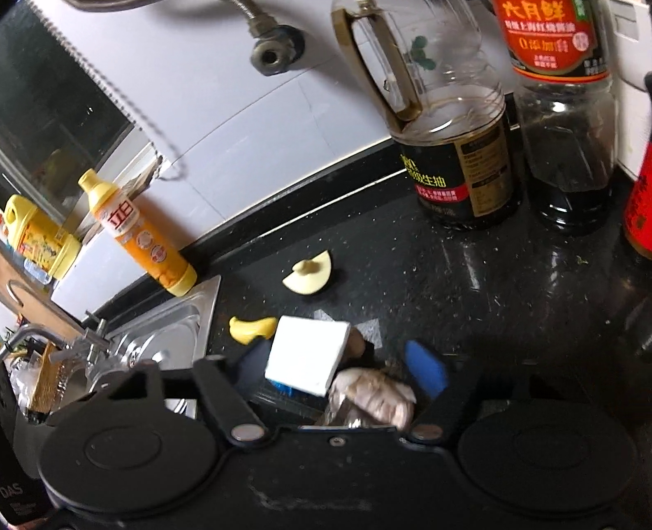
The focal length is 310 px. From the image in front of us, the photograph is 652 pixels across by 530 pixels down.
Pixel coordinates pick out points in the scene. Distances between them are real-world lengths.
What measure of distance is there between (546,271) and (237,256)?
1.246 ft

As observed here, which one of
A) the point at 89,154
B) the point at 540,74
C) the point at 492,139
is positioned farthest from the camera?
the point at 89,154

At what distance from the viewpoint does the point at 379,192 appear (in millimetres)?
347

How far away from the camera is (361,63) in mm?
165

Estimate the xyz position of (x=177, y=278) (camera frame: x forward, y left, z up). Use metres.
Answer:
(0.422, 0.224, -0.020)

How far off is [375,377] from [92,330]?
62.0 cm

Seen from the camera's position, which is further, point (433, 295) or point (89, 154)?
point (89, 154)

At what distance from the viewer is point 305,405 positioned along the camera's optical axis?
231mm

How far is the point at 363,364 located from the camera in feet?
0.742

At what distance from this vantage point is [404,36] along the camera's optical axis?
6.27 inches

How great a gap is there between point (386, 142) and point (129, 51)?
0.324 metres

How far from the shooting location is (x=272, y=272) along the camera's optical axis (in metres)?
0.363

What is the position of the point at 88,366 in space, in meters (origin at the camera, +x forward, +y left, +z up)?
(0.554, 0.589, -0.245)

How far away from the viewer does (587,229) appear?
0.178m

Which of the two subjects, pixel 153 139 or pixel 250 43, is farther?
pixel 153 139

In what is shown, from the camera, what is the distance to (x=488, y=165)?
19.5cm

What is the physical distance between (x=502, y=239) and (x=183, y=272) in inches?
16.46

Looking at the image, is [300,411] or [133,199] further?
[133,199]

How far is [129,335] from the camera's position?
19.64 inches

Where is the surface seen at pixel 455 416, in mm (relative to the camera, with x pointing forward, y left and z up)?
(59, -29, -34)

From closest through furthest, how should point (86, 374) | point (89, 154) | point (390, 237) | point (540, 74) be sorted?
point (540, 74), point (390, 237), point (89, 154), point (86, 374)

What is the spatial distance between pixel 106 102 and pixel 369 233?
19.65 inches

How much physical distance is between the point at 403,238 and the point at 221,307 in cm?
24.4
